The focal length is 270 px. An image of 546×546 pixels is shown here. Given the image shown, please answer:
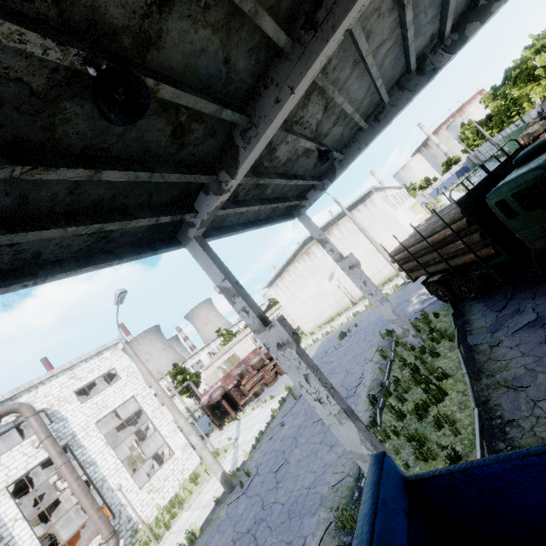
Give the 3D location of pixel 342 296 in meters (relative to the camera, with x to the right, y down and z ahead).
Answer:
(7.67, 2.59, 30.12)

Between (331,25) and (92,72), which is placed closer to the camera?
(92,72)

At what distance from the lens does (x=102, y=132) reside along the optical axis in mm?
3510

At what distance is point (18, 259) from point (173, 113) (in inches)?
124

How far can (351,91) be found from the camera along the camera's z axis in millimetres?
7727

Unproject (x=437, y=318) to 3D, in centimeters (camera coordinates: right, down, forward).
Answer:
(755, 210, 1255)

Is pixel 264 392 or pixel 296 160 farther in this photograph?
pixel 264 392

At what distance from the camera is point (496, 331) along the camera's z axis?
8.74 metres

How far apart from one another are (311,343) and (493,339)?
1998 centimetres

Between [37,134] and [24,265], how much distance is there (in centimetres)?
222

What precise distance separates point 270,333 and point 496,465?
14.3 feet

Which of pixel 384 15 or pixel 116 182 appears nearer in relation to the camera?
pixel 116 182

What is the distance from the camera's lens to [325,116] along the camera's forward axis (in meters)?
7.71

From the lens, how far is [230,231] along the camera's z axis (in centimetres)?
846

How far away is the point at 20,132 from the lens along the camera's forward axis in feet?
9.46

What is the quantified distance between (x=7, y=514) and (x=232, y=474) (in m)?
11.3

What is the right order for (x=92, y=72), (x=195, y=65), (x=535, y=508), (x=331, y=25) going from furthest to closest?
(x=331, y=25) → (x=195, y=65) → (x=92, y=72) → (x=535, y=508)

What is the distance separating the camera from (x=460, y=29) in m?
8.41

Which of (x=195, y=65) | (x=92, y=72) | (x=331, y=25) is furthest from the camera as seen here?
(x=331, y=25)

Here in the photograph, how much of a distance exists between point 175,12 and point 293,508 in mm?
11716

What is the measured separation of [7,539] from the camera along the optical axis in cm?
1310

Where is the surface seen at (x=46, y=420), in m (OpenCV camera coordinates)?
(-22.05, 14.33, 26.58)

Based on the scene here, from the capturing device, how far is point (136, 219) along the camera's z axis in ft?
15.8
